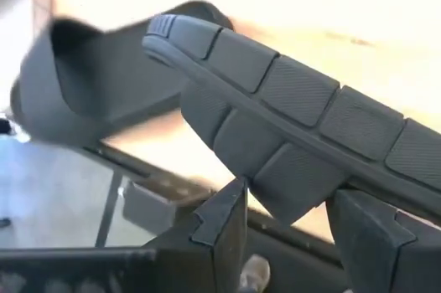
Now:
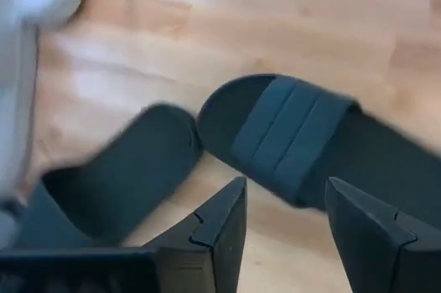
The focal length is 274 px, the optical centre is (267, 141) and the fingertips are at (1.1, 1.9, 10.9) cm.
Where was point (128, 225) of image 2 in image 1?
[122, 121]
